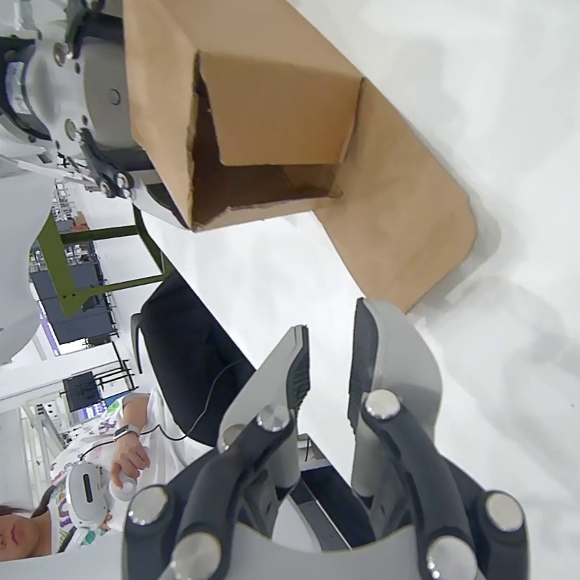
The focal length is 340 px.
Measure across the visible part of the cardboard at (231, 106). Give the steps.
Physical size: about 18.5 cm
Endpoints: (123, 0), (422, 294)
Size in pixels = sqrt((422 - 123)^2 + (294 - 0)^2) = 419 px
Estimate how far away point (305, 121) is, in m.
0.15
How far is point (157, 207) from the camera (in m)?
0.20
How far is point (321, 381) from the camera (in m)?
0.28
